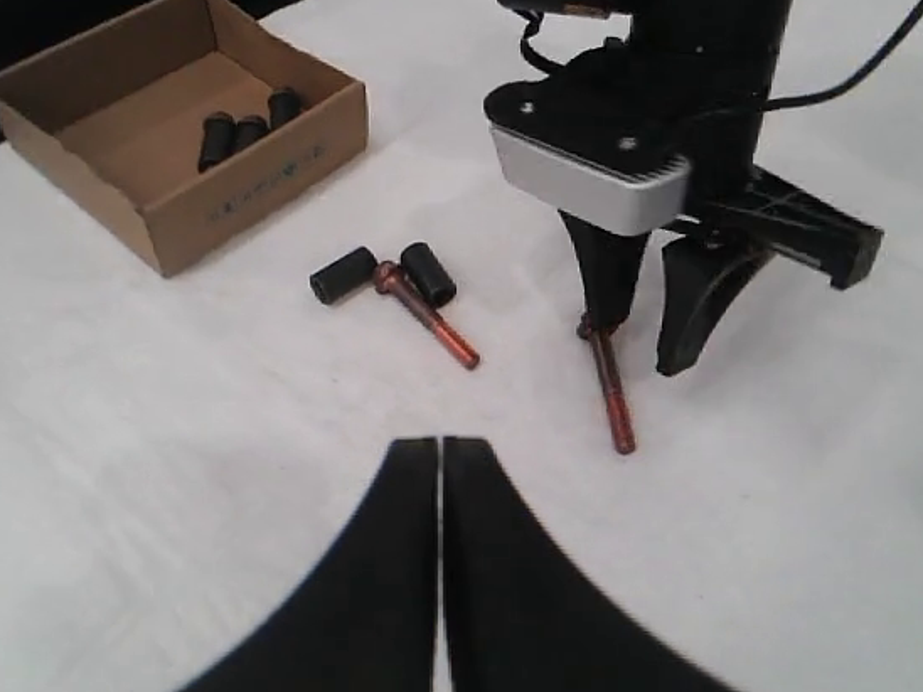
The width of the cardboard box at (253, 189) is 152 millimetres.
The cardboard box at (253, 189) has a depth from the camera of 445 millimetres.
